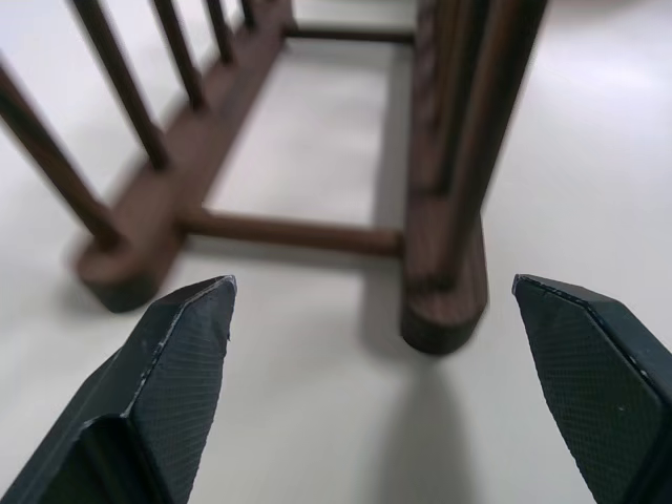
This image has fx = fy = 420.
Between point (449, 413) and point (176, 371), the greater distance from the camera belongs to point (449, 413).
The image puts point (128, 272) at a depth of 0.122 m.
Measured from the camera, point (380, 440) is 0.104 m away.
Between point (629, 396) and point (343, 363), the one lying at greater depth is point (343, 363).
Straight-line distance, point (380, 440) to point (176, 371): 0.059 m.
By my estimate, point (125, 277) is 0.121 m from the camera.
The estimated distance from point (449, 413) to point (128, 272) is 0.099 m.
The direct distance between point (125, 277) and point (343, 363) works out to 0.069 m.
